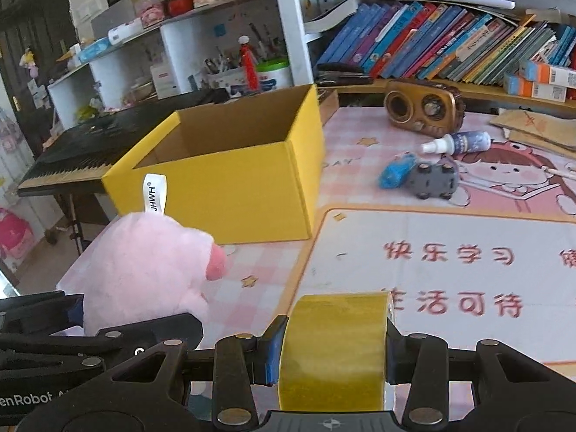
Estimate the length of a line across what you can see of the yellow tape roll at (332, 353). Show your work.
Real size ≈ 3.3 cm
Opposite edges: (282, 349), (385, 354)
Size in the image = sqrt((385 - 282)^2 + (354 - 349)^2) = 103 px
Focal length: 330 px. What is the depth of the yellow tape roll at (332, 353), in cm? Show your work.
Depth = focal length * real size / size in the image = 330 * 3.3 / 103 = 10.6 cm
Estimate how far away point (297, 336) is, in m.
0.105
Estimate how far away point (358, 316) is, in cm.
11.4
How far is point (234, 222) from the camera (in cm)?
35.0
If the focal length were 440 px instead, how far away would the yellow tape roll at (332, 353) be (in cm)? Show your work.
Depth = focal length * real size / size in the image = 440 * 3.3 / 103 = 14.1 cm
